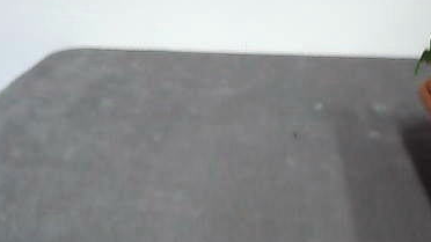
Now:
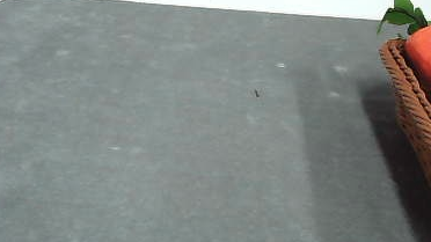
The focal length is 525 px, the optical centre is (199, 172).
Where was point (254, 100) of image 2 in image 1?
[293, 142]
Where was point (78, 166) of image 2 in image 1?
[123, 211]
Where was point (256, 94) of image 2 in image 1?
[295, 136]
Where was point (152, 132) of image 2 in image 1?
[193, 177]
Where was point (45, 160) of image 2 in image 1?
[92, 206]
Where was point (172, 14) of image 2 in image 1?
[210, 61]
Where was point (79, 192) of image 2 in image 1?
[125, 238]
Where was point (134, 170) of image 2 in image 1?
[178, 215]
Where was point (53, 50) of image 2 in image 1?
[98, 100]
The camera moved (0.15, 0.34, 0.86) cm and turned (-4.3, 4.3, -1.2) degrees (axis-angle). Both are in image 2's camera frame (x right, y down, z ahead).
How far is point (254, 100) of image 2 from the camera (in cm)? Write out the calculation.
In image 1: (293, 142)
Lens distortion: small
Without the rotation = (293, 142) rotated by (4.3, -4.3, 1.2) degrees = (254, 104)
Disparity in y = 104 - 100 = 4 px, too small to triangulate
Depth by eye ≈ 49.8 cm
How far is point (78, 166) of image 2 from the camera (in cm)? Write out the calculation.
In image 1: (123, 211)
Lens distortion: small
Without the rotation = (123, 211) rotated by (4.3, -4.3, 1.2) degrees = (82, 170)
Disparity in x = 82 - 78 = 4 px, too small to triangulate
Depth by eye ≈ 38.5 cm
